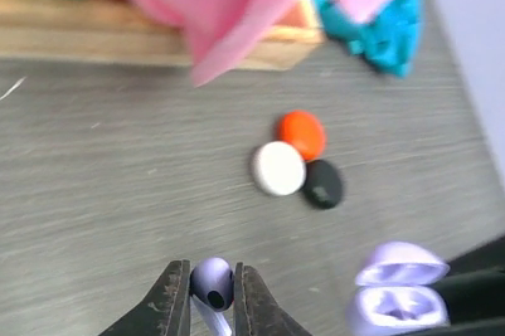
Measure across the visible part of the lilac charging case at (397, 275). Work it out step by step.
Physical size ≈ 4.3 cm
Opposite edges: (396, 333), (399, 241)
Size in the image = sqrt((399 - 396)^2 + (333 - 241)^2) = 92 px
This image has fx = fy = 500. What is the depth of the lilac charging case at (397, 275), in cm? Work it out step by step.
Depth = focal length * physical size / size in the image = 500 * 4.3 / 92 = 23.4 cm
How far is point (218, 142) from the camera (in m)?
0.42
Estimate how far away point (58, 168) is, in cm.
33.7
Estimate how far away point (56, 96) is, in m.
0.35
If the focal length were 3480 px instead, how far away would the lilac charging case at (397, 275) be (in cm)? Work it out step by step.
Depth = focal length * physical size / size in the image = 3480 * 4.3 / 92 = 162.7 cm
